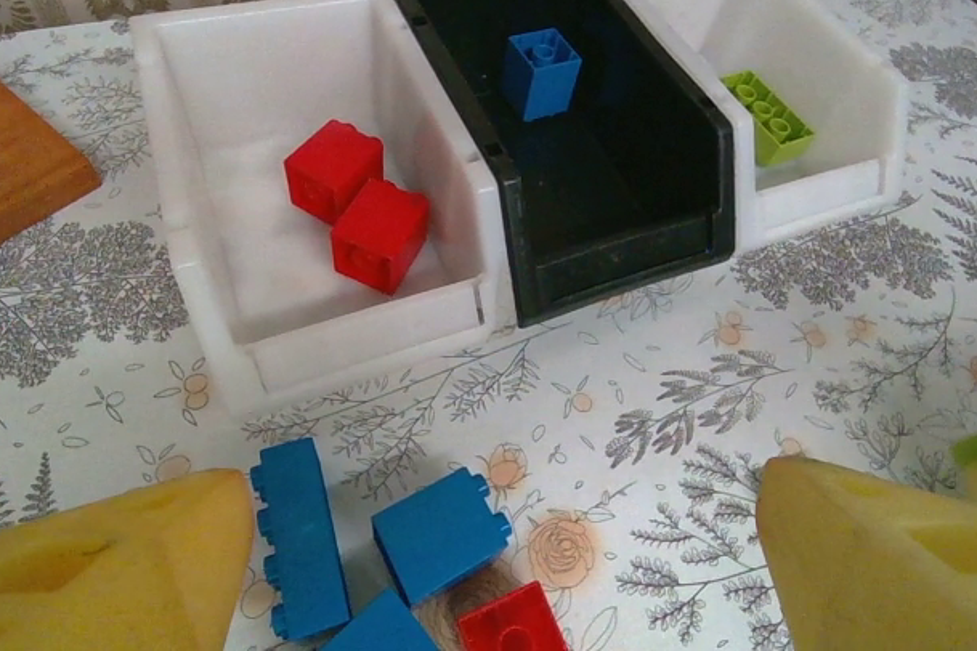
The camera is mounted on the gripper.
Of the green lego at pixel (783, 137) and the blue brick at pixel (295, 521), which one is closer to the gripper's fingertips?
blue brick

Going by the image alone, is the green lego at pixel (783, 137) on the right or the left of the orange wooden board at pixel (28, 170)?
right

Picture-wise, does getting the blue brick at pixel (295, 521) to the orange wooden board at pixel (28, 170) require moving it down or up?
up

